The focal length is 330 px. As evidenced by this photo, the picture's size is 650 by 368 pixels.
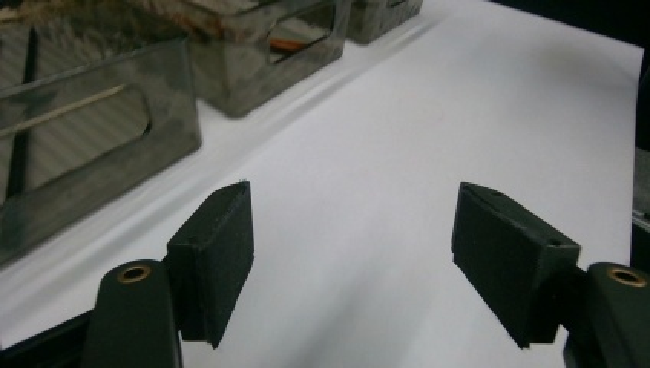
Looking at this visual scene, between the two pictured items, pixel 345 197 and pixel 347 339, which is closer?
pixel 347 339

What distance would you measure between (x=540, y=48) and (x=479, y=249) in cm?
43.9

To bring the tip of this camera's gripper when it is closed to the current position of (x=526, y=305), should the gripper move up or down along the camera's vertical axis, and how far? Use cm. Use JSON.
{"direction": "down", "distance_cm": 1.9}

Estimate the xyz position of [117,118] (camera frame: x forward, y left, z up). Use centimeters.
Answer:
(23.2, 14.6, 4.6)

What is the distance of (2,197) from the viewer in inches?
7.04

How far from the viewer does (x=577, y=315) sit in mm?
65

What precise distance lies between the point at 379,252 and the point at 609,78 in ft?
1.25

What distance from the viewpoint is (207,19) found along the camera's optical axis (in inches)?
7.87

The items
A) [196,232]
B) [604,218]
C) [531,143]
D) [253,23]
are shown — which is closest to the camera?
[196,232]

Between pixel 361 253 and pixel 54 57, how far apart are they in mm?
295

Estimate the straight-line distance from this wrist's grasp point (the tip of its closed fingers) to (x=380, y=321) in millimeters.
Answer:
81

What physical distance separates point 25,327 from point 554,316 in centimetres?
19.5

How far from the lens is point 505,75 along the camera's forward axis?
13.85 inches

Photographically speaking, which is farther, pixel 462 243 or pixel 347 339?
pixel 347 339

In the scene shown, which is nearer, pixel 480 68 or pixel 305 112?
pixel 305 112

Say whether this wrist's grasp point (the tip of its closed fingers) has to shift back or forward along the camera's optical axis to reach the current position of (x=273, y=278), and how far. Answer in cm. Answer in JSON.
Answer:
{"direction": "forward", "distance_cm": 5.9}

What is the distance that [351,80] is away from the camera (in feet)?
1.01

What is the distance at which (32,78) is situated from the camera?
251 millimetres

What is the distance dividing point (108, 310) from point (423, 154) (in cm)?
22.9

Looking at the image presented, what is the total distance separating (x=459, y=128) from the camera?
0.28 meters

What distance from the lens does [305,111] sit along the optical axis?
0.27 metres

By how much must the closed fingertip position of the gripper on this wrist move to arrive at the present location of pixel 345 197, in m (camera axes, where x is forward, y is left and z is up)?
(0.100, -0.004, -0.001)

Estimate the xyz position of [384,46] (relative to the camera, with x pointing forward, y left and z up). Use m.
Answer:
(0.362, -0.064, 0.150)

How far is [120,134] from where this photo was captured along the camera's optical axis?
22.3 cm

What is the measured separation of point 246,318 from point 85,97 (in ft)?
0.41

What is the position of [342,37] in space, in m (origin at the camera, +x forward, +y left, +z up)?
(0.314, -0.017, 0.139)

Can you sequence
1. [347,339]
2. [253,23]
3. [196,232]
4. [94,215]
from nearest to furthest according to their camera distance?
[196,232] < [347,339] < [94,215] < [253,23]
